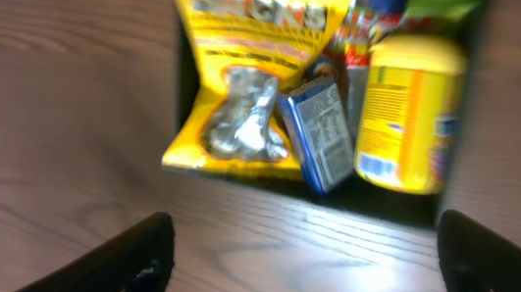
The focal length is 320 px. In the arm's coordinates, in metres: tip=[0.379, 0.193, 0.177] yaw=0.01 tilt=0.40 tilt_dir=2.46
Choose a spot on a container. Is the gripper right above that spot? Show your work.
Container: pixel (417, 62)
Where the gripper would land: (358, 145)
Offset right in the image: about 0.033 m
Offset up in the image: about 0.052 m
Image right, in the arm's axes = (cos(yaw), sin(yaw)) = (cos(0.01), sin(0.01)) = (1.000, 0.010)
Image up, in the arm's axes = (-sin(yaw), cos(yaw)) = (-0.010, 1.000)
Move = offset right * image right + offset up * image up = 0.033 * (1.000, 0.010) + 0.052 * (-0.010, 1.000) = (0.032, 0.052) m
Goal = tip + move = (0.379, 0.193) + (0.032, 0.052) = (0.411, 0.245) m
Distance to move = sqrt(0.032^2 + 0.052^2) = 0.061 m
Lined up (within 0.02 m)? 0.061 >= 0.02, so no
